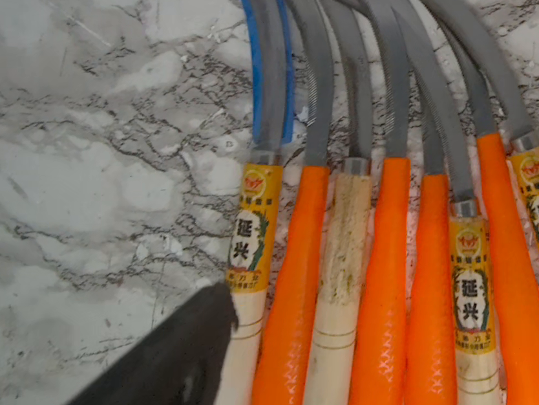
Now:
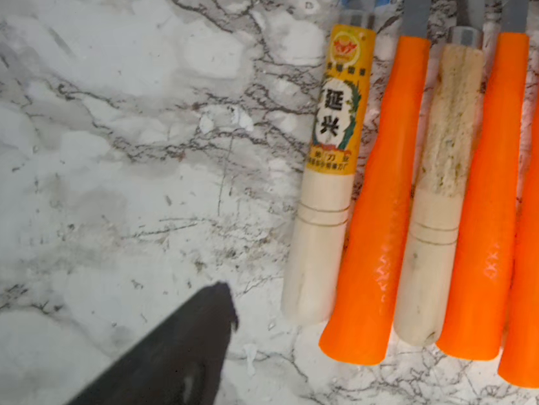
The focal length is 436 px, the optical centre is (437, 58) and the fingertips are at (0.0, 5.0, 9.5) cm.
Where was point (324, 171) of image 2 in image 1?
[236, 290]
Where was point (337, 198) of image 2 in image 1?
[249, 313]
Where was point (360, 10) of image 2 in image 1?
[267, 150]
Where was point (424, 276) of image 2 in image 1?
[323, 378]
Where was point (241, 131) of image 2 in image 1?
[171, 256]
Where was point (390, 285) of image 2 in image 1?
[297, 388]
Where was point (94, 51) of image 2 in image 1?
[46, 195]
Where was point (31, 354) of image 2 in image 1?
out of view
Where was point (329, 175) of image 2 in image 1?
[240, 293]
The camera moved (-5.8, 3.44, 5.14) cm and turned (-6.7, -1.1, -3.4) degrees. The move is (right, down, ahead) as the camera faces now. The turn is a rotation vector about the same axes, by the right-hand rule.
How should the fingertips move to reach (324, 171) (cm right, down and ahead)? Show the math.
Match in image 1: (236, 290)
Lens distortion: small
Without the rotation = (236, 290) rotated by (6.7, 1.1, 3.4) degrees = (245, 215)
Parallax in x = 245 - 324 = -79 px
Pixels from centre = 245 - 437 = -192 px
Depth = (focal length * move right - pixels from centre * move ahead) / parallax = (436 * (-5.8) - (-192) * 5.14) / (-79) = (-2528.8 - (-986.88)) / (-79) = -1541.92 / (-79) = 19.5 cm
Right of the camera ~ -5.1 cm
Down from the camera ~ 4.7 cm
From the fingertips = (right, down, depth) - fingertips = (-5.1, 4.7, 19.5) - (0.0, 5.0, 9.5) = (-5.1, -0.3, 10.0) cm
Between the fingers? no
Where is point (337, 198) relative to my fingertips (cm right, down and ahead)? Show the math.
Match in image 1: (249, 313)
Lens distortion: small
Without the rotation = (249, 313) rotated by (6.7, 1.1, 3.4) degrees = (257, 237)
Parallax in x = 257 - 337 = -80 px
Pixels from centre = 257 - 437 = -180 px
Depth = (focal length * move right - pixels from centre * move ahead) / parallax = (436 * (-5.8) - (-180) * 5.14) / (-80) = (-2528.8 - (-925.2)) / (-80) = -1603.6 / (-80) = 20.0 cm
Right of the camera ~ -4.6 cm
Down from the camera ~ 6.0 cm
From the fingertips = (right, down, depth) - fingertips = (-4.6, 6.0, 20.0) - (0.0, 5.0, 9.5) = (-4.6, 1.0, 10.5) cm
Between the fingers? no
